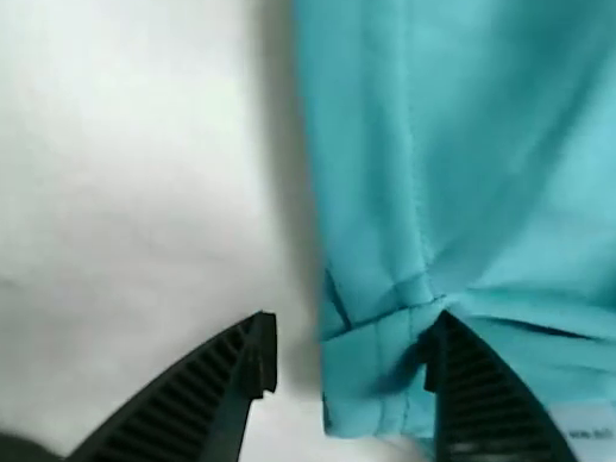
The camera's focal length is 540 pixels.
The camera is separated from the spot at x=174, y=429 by 0.090 m.
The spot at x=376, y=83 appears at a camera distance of 0.116 m.
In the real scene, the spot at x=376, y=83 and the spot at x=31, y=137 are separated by 0.078 m, point to point.
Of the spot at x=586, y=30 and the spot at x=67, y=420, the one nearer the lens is the spot at x=586, y=30.
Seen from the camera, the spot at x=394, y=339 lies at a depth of 0.130 m.
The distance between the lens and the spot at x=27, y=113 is 0.121 m.
